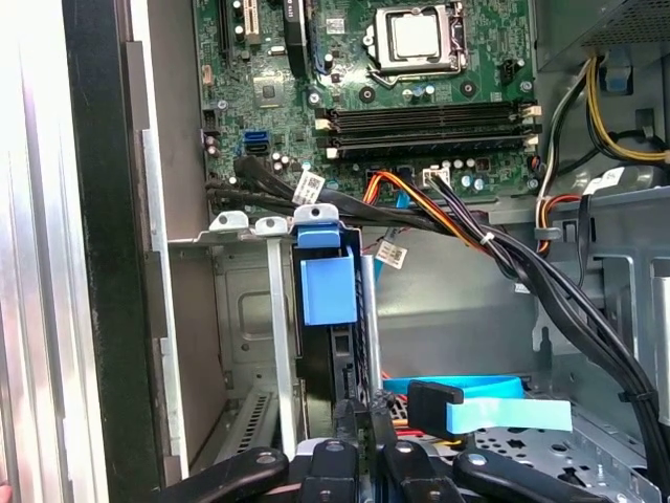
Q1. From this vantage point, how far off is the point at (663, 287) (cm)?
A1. 16.4 centimetres

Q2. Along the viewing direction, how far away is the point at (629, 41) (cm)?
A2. 27.4 centimetres

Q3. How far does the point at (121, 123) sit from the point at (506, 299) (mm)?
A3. 292 millimetres

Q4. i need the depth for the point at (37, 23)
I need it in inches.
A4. 12.2 inches

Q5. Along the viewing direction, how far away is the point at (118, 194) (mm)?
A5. 143 millimetres

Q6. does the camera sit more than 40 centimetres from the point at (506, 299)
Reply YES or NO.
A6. NO

